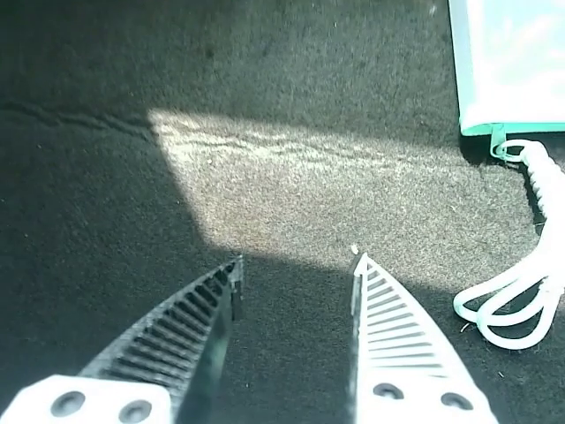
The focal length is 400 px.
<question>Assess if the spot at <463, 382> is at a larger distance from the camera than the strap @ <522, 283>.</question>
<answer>Nope.</answer>
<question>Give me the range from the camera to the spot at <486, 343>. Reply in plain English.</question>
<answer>Seen from the camera, the spot at <486, 343> lies at a depth of 24.1 centimeters.</answer>
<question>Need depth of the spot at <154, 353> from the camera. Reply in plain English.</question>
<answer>The range from the camera to the spot at <154, 353> is 9.0 centimeters.</answer>
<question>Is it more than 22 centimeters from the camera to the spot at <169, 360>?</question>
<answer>Nope.</answer>
